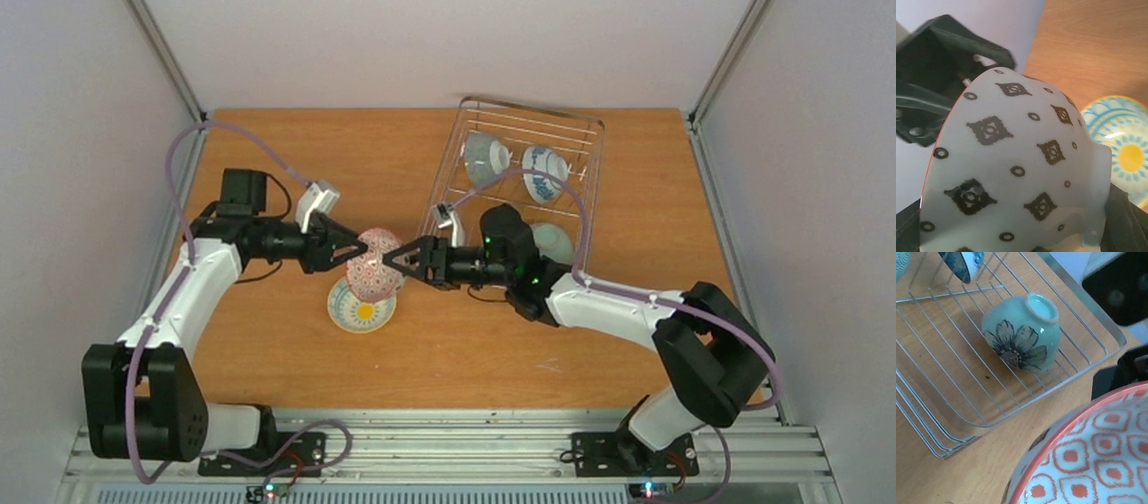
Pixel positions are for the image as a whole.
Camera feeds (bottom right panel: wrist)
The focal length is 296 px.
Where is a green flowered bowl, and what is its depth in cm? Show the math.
Position in the image: (1021, 333)
Edge pixels: (982, 332), (1060, 332)
Apparent span = 1060 - 982 = 78 px
Real span ≈ 10.5 cm
Depth = focal length × real span / apparent span = 296 × 10.5 / 78 = 39.8 cm
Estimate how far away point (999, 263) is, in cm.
56.7
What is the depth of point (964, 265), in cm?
37.4
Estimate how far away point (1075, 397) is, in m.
0.471
